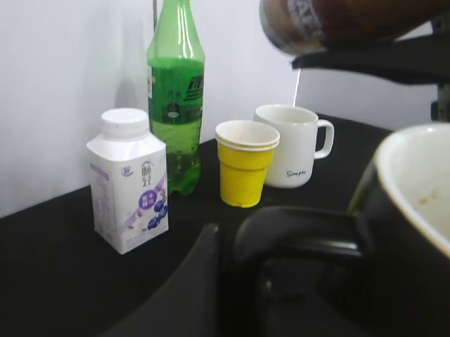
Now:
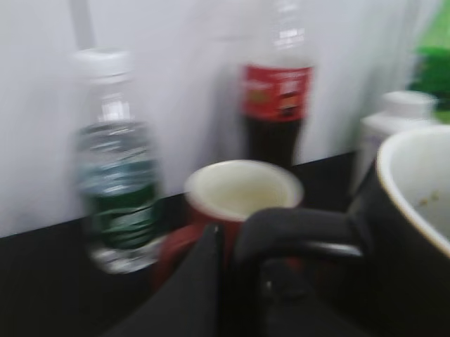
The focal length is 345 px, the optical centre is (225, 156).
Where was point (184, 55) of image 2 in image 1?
out of view
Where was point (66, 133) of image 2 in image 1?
out of view
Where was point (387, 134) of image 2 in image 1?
[101, 157]
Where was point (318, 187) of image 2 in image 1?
[60, 224]
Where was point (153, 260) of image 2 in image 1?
out of view
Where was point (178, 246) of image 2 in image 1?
out of view
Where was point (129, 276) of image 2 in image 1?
out of view
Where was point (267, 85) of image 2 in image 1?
out of view
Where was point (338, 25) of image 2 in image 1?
[53, 31]
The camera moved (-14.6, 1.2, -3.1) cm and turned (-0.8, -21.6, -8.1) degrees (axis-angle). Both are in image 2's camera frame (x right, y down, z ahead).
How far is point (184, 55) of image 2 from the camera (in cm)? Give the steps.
Same point in image 1: out of view, so can't triangulate
Estimated depth ≈ 33.5 cm
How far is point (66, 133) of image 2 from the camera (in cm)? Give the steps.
Same point in image 1: out of view, so can't triangulate
Estimated depth ≈ 31.2 cm
